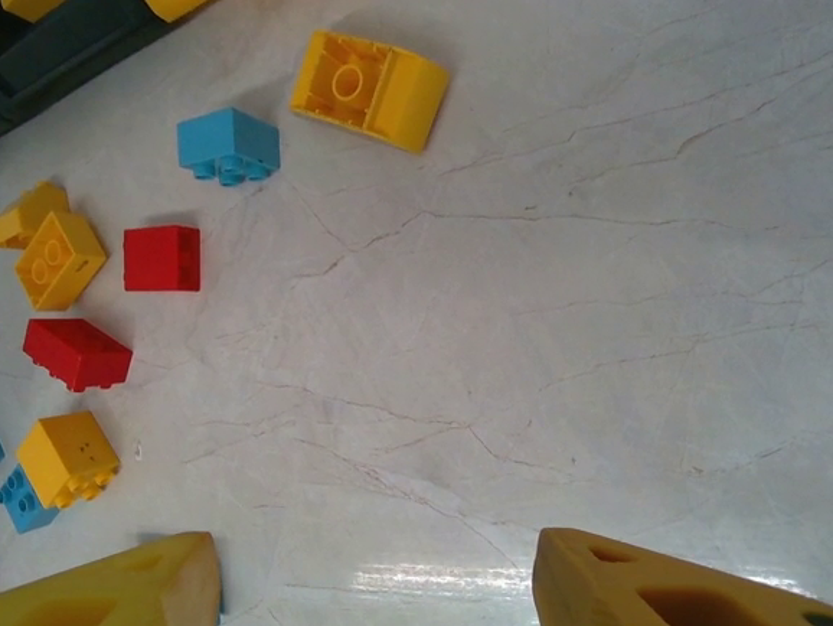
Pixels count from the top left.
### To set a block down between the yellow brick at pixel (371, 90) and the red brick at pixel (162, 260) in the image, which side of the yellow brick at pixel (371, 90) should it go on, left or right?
left

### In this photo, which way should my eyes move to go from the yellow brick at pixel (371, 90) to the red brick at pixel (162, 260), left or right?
left

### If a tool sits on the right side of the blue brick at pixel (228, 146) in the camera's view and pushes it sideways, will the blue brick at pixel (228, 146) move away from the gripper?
yes

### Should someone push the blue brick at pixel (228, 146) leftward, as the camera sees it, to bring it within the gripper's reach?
no

